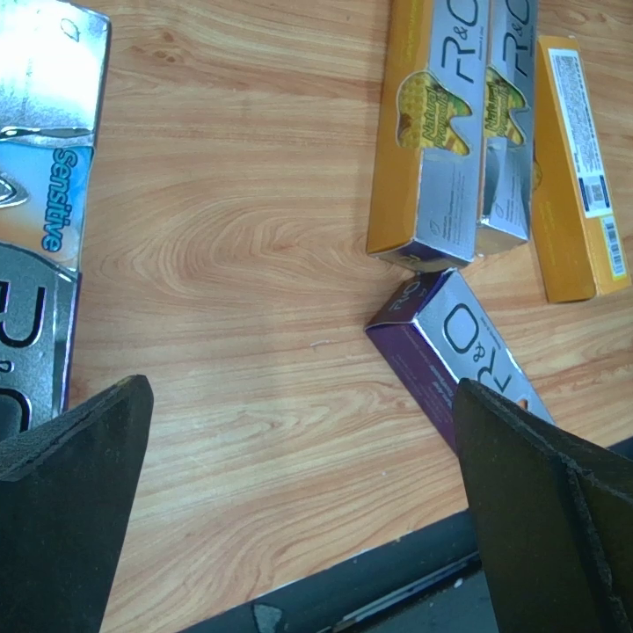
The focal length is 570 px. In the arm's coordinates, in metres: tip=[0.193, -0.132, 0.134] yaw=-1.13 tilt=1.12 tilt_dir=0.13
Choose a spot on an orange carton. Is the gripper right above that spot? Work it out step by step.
Orange carton: at (572, 158)
Where the gripper would land: (151, 401)
Gap right in the picture ≈ 0.271 m
Gap up in the picture ≈ 0.169 m
Picture right, in the arm's axes = (cos(yaw), sin(yaw)) = (cos(-1.13), sin(-1.13)) = (0.427, -0.904)
Picture up, in the arm's axes = (-sin(yaw), cos(yaw)) = (0.904, 0.427)
Move = gap right * picture right + gap up * picture up = 0.271 * (0.427, -0.904) + 0.169 * (0.904, 0.427) = (0.268, -0.173) m
Goal = tip + move = (0.193, -0.132) + (0.268, -0.173) = (0.461, -0.305) m
Distance to move = sqrt(0.268^2 + (-0.173)^2) = 0.319 m
Lined up (within 0.02 m)? 0.319 >= 0.02, so no
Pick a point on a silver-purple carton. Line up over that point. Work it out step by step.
Silver-purple carton: at (461, 350)
Where the gripper would land: (151, 401)
Gap right in the picture ≈ 0.158 m
Gap up in the picture ≈ 0.030 m
Picture right, in the arm's axes = (cos(yaw), sin(yaw)) = (cos(-1.13), sin(-1.13)) = (0.427, -0.904)
Picture up, in the arm's axes = (-sin(yaw), cos(yaw)) = (0.904, 0.427)
Move = gap right * picture right + gap up * picture up = 0.158 * (0.427, -0.904) + 0.030 * (0.904, 0.427) = (0.095, -0.130) m
Goal = tip + move = (0.193, -0.132) + (0.095, -0.130) = (0.288, -0.262) m
Distance to move = sqrt(0.095^2 + (-0.130)^2) = 0.161 m
Lined up before the move (within 0.02 m)? 0.161 >= 0.02, so no
